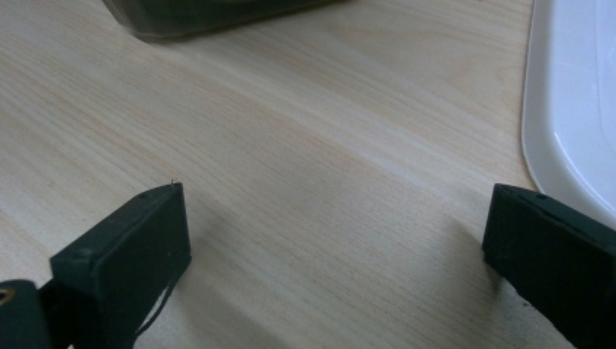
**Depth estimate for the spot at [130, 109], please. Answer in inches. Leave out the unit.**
4.8

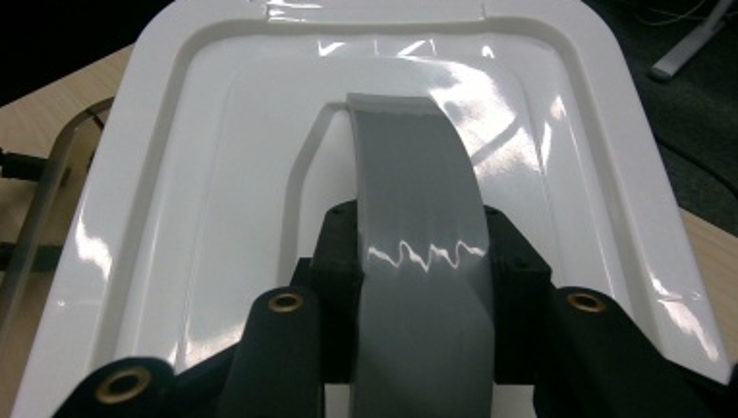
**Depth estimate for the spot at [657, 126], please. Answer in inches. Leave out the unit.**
50.7

